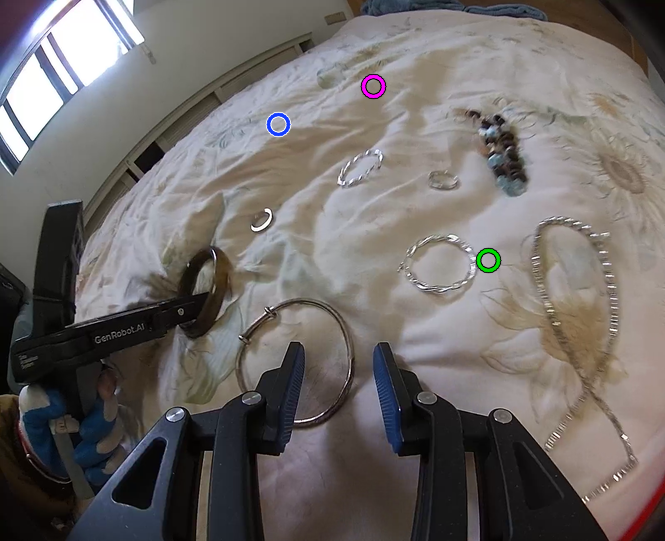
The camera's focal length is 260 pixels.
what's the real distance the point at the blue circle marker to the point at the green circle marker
About 11.4 inches.
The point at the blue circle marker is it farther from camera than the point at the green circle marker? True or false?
true
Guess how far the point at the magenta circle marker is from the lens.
Depth: 8.3 inches.
